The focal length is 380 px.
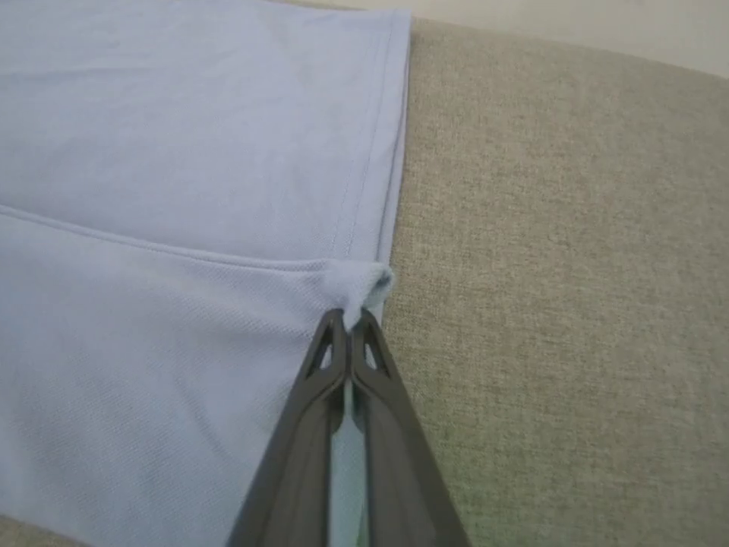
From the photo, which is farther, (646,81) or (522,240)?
(646,81)

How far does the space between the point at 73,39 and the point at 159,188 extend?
0.462 ft

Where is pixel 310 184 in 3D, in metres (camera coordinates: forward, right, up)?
(0.164, -0.024, 0.039)

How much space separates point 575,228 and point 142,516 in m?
0.20

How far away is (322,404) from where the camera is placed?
72 millimetres

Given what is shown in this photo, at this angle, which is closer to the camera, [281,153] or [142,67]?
[281,153]

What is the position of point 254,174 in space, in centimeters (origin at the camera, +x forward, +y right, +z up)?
(16.3, -4.9, 4.4)

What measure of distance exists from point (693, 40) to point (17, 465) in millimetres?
563

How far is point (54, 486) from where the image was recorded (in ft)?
0.34

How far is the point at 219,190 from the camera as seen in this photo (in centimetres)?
15.7

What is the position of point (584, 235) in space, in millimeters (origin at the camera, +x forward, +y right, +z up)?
(173, 100, 17)

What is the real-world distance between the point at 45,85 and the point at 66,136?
0.156 feet

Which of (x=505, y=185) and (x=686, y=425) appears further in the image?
(x=505, y=185)

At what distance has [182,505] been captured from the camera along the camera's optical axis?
10.4cm

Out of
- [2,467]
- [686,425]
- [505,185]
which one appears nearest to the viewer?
[2,467]

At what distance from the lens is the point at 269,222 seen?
151 mm

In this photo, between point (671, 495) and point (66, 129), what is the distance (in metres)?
0.29

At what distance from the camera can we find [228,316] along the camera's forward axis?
128mm

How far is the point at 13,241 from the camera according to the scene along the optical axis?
135 millimetres

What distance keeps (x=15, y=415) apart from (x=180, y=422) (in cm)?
5.3

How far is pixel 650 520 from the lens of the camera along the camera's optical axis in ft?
0.40

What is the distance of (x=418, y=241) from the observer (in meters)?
0.16

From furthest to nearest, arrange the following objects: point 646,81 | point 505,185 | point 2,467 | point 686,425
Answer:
point 646,81, point 505,185, point 686,425, point 2,467
